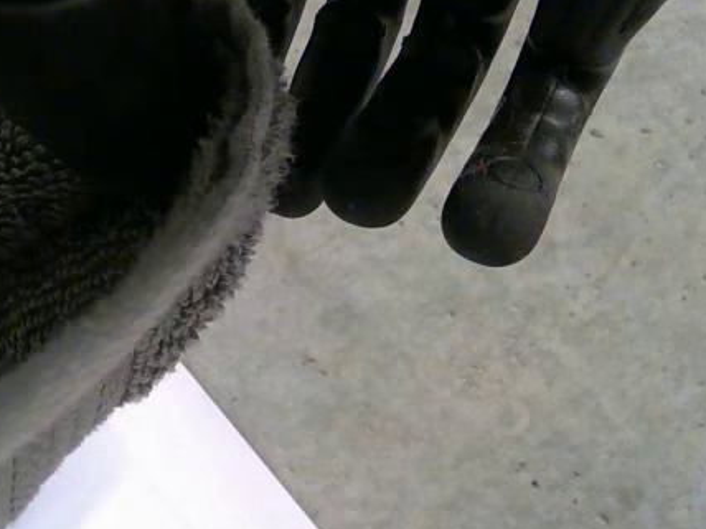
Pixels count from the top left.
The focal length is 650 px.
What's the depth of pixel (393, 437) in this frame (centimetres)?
65.9

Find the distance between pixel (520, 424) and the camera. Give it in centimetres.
64.9

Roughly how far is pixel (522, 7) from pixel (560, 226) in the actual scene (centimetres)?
19.6

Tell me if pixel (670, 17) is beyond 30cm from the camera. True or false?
true

